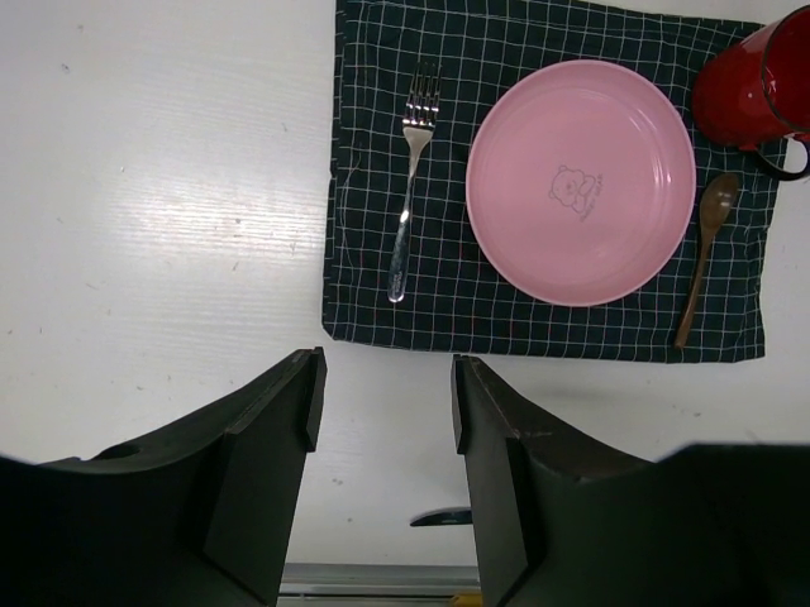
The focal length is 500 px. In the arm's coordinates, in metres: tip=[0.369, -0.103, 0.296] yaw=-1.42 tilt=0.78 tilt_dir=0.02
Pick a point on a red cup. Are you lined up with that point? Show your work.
Red cup: at (752, 89)
Spot straight below the gripper: (357, 292)
Error right in the picture ≈ 0.290 m
Error up in the picture ≈ 0.156 m
Picture right, in the arm's axes = (cos(yaw), sin(yaw)) = (cos(-1.42), sin(-1.42)) = (0.150, -0.989)
Picture up, in the arm's axes = (-sin(yaw), cos(yaw)) = (0.989, 0.150)
Move = error right × picture right + error up × picture up = 0.290 × (0.150, -0.989) + 0.156 × (0.989, 0.150) = (0.198, -0.263) m
Target = tip + move = (0.369, -0.103) + (0.198, -0.263) = (0.567, -0.366) m
Length of the move = √(0.198² + (-0.263)²) = 0.329 m
Lined up (within 0.02 m)? 0.329 ≥ 0.02, so no
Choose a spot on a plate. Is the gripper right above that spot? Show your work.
Plate: at (580, 170)
Spot straight below the gripper: (357, 292)
Error right in the picture ≈ 0.192 m
Error up in the picture ≈ 0.106 m
Picture right, in the arm's axes = (cos(yaw), sin(yaw)) = (cos(-1.42), sin(-1.42)) = (0.150, -0.989)
Picture up, in the arm's axes = (-sin(yaw), cos(yaw)) = (0.989, 0.150)
Move = error right × picture right + error up × picture up = 0.192 × (0.150, -0.989) + 0.106 × (0.989, 0.150) = (0.134, -0.174) m
Target = tip + move = (0.369, -0.103) + (0.134, -0.174) = (0.503, -0.277) m
Length of the move = √(0.134² + (-0.174)²) = 0.220 m
Lined up (within 0.02 m)? 0.220 ≥ 0.02, so no
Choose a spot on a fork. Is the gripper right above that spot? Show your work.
Fork: at (423, 98)
Spot straight below the gripper: (357, 292)
Error right in the picture ≈ 0.053 m
Error up in the picture ≈ 0.159 m
Picture right, in the arm's axes = (cos(yaw), sin(yaw)) = (cos(-1.42), sin(-1.42)) = (0.150, -0.989)
Picture up, in the arm's axes = (-sin(yaw), cos(yaw)) = (0.989, 0.150)
Move = error right × picture right + error up × picture up = 0.053 × (0.150, -0.989) + 0.159 × (0.989, 0.150) = (0.165, -0.029) m
Target = tip + move = (0.369, -0.103) + (0.165, -0.029) = (0.534, -0.132) m
Length of the move = √(0.165² + (-0.029)²) = 0.168 m
Lined up (within 0.02 m)? 0.168 ≥ 0.02, so no
